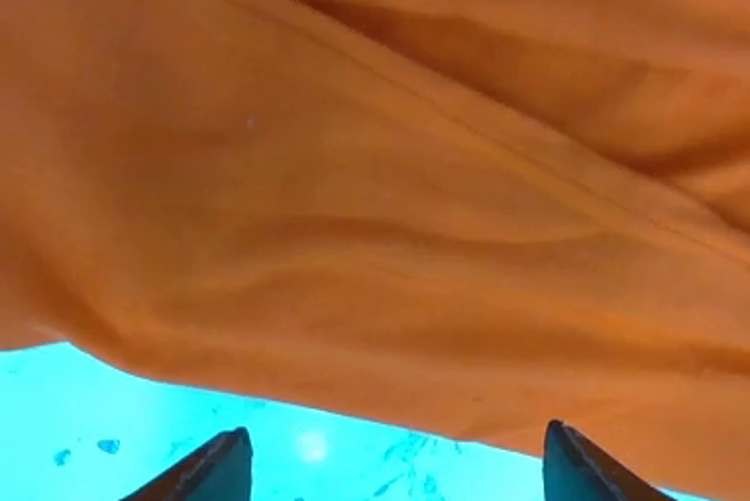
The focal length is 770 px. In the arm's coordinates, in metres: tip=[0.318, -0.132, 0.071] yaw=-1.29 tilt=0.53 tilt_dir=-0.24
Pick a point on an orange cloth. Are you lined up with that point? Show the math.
Orange cloth: pixel (637, 158)
Where the gripper would land: (337, 338)
Gap right in the picture ≈ 0.081 m
Gap up in the picture ≈ 0.040 m
Picture right, in the arm's axes = (cos(yaw), sin(yaw)) = (cos(-1.29), sin(-1.29)) = (0.277, -0.961)
Picture up, in the arm's axes = (-sin(yaw), cos(yaw)) = (0.961, 0.277)
Move = gap right × picture right + gap up × picture up = 0.081 × (0.277, -0.961) + 0.040 × (0.961, 0.277) = (0.061, -0.067) m
New position = tip + move = (0.318, -0.132) + (0.061, -0.067) = (0.379, -0.199) m
Distance to move = √(0.061² + (-0.067)²) = 0.091 m
Lined up (within 0.02 m)? 0.091 ≥ 0.02, so no
